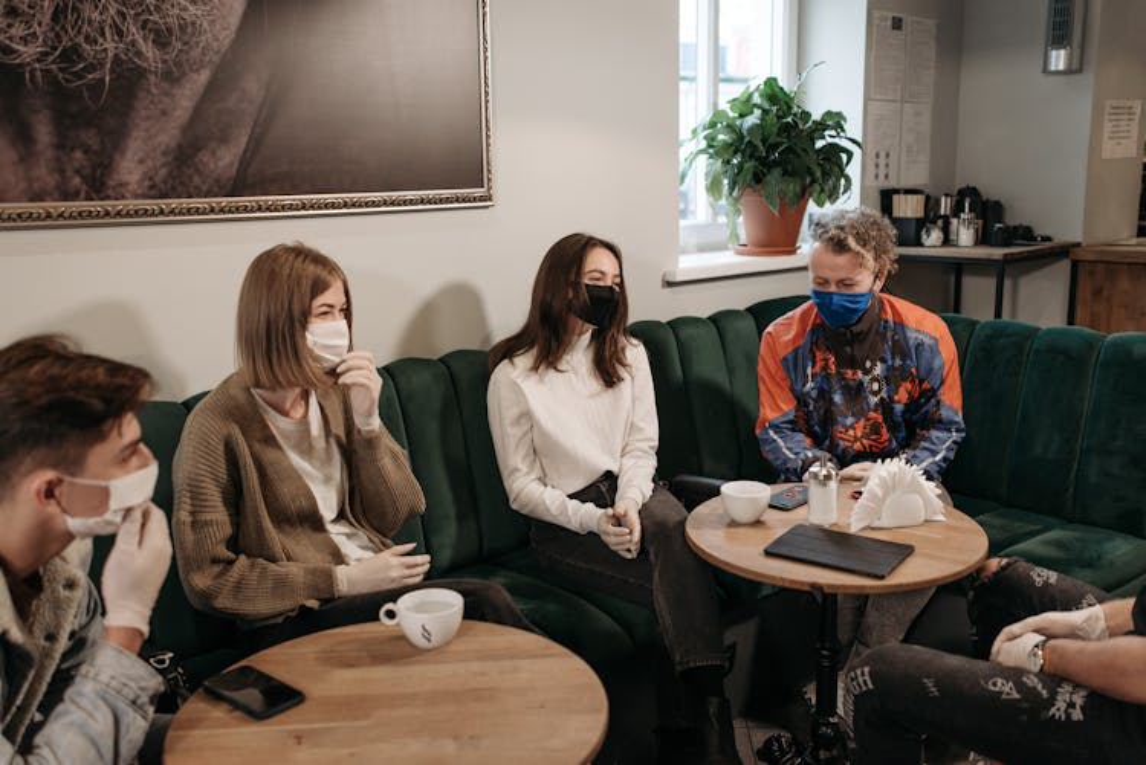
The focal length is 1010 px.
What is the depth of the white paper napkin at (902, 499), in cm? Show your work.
Opposite edges: (849, 517), (945, 517)
True span ≈ 18.5 cm
Apparent span = 945 - 849 = 96 px
Distance from the camera = focal length · true span / apparent span = 1010 · 18.5 / 96 = 194.6 cm
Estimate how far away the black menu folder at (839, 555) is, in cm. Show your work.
Opposite edges: (774, 539), (900, 565)
True span ≈ 23.5 cm
Apparent span = √((900 - 774)² + (565 - 539)²) = 129 px
Distance from the camera = focal length · true span / apparent span = 1010 · 23.5 / 129 = 184.0 cm
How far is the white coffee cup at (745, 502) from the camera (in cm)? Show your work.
Opposite edges: (719, 497), (771, 497)
True span ≈ 10.1 cm
Apparent span = 771 - 719 = 52 px
Distance from the camera = focal length · true span / apparent span = 1010 · 10.1 / 52 = 196.2 cm
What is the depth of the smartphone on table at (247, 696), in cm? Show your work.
Opposite edges: (202, 688), (305, 697)
True span ≈ 14.1 cm
Apparent span = √((305 - 202)² + (697 - 688)²) = 103 px
Distance from the camera = focal length · true span / apparent span = 1010 · 14.1 / 103 = 138.3 cm
